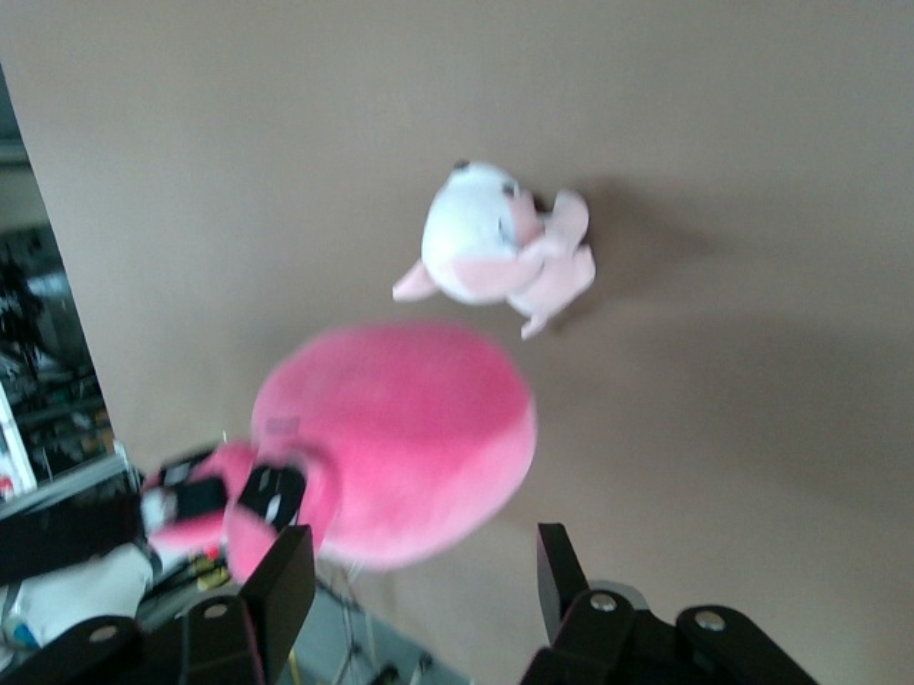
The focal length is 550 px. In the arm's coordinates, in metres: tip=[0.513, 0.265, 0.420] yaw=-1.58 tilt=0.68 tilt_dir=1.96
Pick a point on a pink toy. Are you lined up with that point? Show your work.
Pink toy: pixel (394, 428)
Spot straight below the gripper: (729, 272)
Error right in the image ≈ -0.111 m
Error up in the image ≈ -0.044 m
Image right, in the arm's axes = (cos(yaw), sin(yaw)) = (cos(-1.58), sin(-1.58)) = (-0.009, -1.000)
Image up, in the arm's axes = (-sin(yaw), cos(yaw)) = (1.000, -0.009)
Move = error right × image right + error up × image up = -0.111 × (-0.009, -1.000) + (-0.044) × (1.000, -0.009) = (-0.043, 0.111) m
New position = tip + move = (0.513, 0.265) + (-0.043, 0.111) = (0.470, 0.376) m
Distance to move = √((-0.043)² + 0.111²) = 0.119 m
Lined up (within 0.02 m)? 0.119 ≥ 0.02, so no
